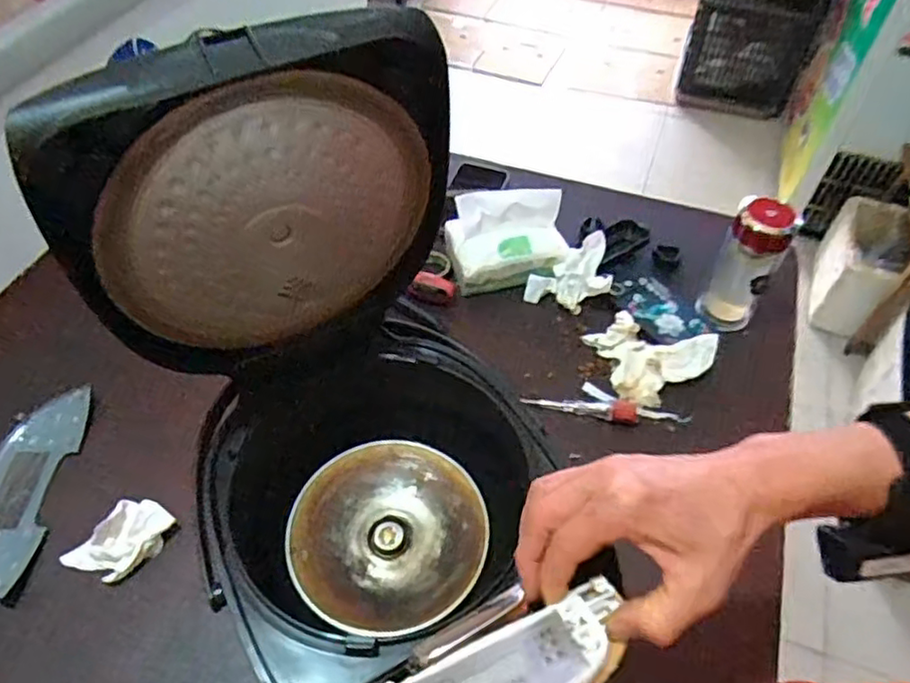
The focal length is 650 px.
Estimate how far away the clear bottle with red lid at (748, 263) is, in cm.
75.2
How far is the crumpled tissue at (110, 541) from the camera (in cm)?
61.6
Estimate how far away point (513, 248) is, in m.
0.79
